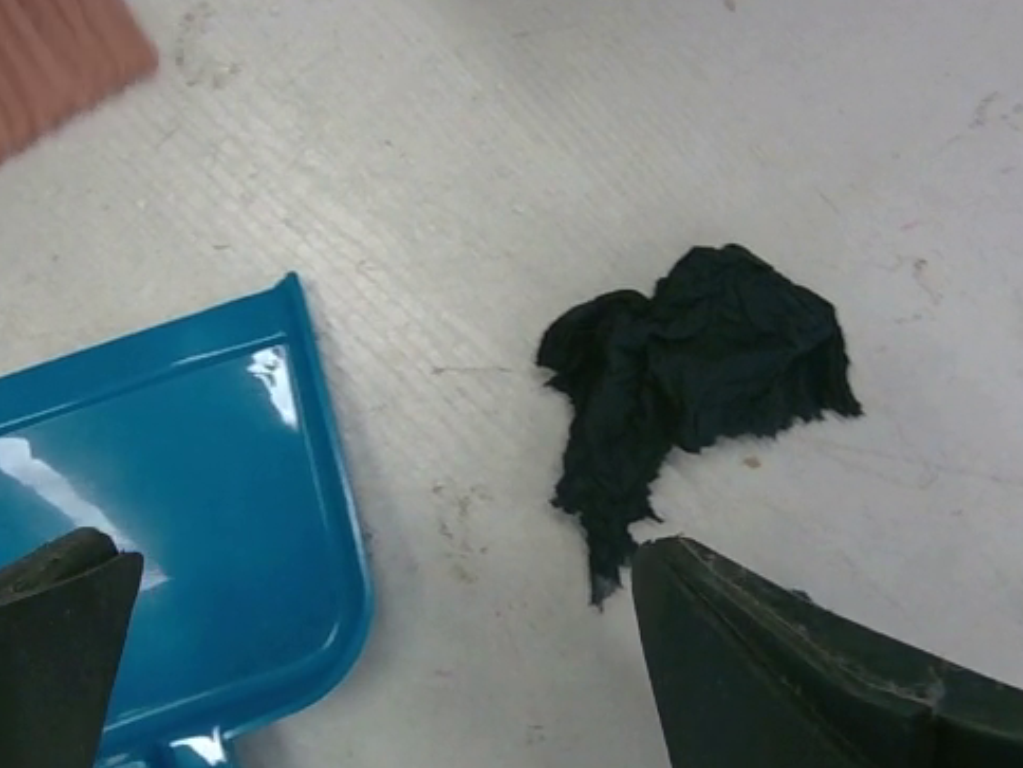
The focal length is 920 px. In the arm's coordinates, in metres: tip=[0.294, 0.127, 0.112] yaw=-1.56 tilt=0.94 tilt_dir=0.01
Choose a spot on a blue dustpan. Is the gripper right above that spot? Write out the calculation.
Blue dustpan: pixel (157, 441)
Going straight down, the gripper lands at: (386, 536)
Offset right in the picture ~ -0.064 m
Offset up in the picture ~ 0.027 m
Picture right, in the arm's axes = (cos(yaw), sin(yaw)) = (cos(-1.56), sin(-1.56)) = (0.011, -1.000)
Picture up, in the arm's axes = (-sin(yaw), cos(yaw)) = (1.000, 0.011)
Move = offset right * picture right + offset up * picture up = -0.064 * (0.011, -1.000) + 0.027 * (1.000, 0.011) = (0.026, 0.064) m
New position = tip + move = (0.294, 0.127) + (0.026, 0.064) = (0.320, 0.191) m
Distance to move = sqrt(0.026**2 + 0.064**2) = 0.069 m
Lined up (within 0.02 m)? 0.069 >= 0.02, so no
